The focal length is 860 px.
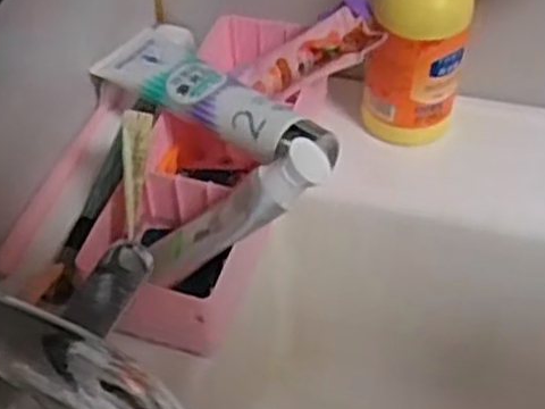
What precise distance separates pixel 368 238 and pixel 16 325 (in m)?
0.342

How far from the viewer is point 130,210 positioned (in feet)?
1.597

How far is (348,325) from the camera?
1.933 feet

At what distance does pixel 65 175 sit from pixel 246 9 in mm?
352

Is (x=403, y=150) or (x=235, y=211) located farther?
(x=403, y=150)

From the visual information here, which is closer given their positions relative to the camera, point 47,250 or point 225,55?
point 47,250

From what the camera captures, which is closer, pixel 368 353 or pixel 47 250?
pixel 47 250

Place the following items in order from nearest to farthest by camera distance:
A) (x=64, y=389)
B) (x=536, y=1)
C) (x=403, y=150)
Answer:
(x=64, y=389)
(x=536, y=1)
(x=403, y=150)

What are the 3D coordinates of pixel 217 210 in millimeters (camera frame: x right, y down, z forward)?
(-31, 4, 484)

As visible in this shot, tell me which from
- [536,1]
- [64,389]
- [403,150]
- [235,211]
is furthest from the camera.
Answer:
[403,150]

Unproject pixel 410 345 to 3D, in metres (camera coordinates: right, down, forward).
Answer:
(0.092, 0.095, 0.584)

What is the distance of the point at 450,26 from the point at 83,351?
37.1 centimetres

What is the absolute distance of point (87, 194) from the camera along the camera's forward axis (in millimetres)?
533

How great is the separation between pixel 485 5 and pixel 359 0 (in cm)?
8.3

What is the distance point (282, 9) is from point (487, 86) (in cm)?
24.7

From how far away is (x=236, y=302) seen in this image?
1.948ft

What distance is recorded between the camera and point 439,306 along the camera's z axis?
577 millimetres

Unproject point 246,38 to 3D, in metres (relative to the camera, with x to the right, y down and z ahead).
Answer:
(-0.018, -0.116, 0.601)

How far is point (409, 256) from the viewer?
0.570 meters

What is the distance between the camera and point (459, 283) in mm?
571

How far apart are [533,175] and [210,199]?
0.233 meters

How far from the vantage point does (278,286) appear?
23.19 inches

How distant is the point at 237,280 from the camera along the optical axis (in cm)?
58.9
